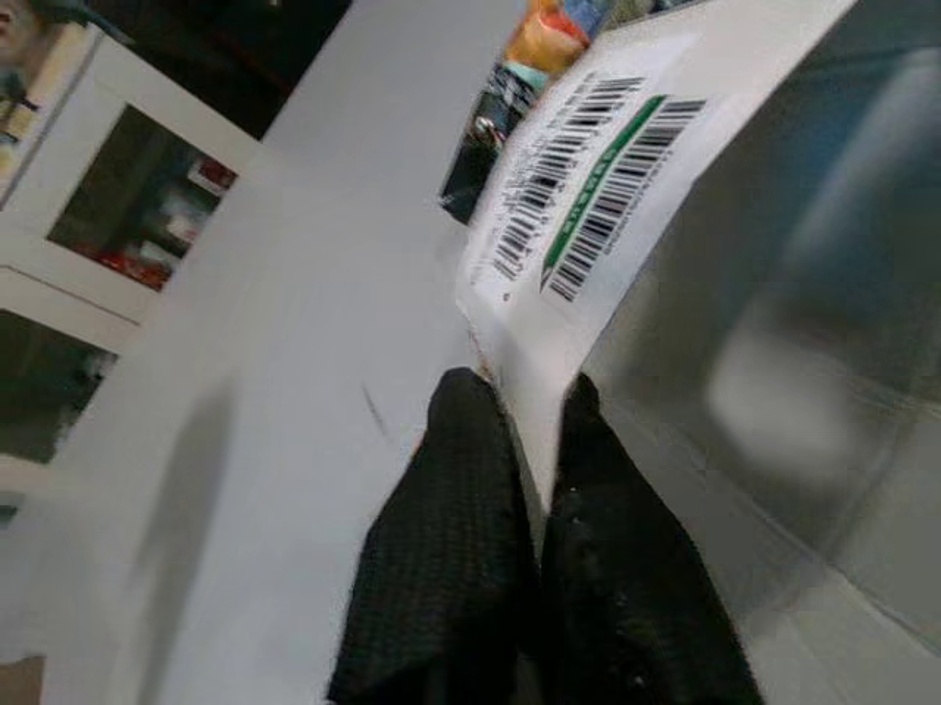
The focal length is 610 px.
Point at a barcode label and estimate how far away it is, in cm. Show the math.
Location: (622, 176)
Edges: (550, 288), (673, 99)
Apparent size = √((673 − 550)² + (288 − 99)²) = 225 px
Physical size ≈ 2.9 cm
Depth = focal length × physical size / apparent size = 610 × 2.9 / 225 = 7.9 cm
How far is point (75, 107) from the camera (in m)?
0.853
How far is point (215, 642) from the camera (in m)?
0.212
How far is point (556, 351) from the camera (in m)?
0.076
